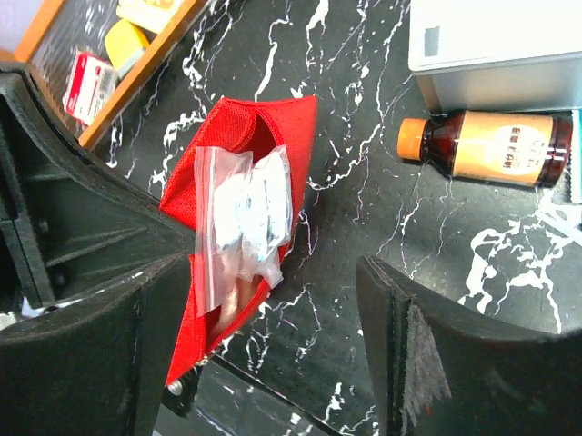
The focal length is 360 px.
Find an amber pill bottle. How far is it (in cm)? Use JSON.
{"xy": [514, 149], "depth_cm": 21.2}
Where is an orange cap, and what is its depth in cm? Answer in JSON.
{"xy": [409, 145], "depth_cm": 24.7}
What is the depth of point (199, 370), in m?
0.390
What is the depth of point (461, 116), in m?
0.228
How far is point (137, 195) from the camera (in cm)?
18.5
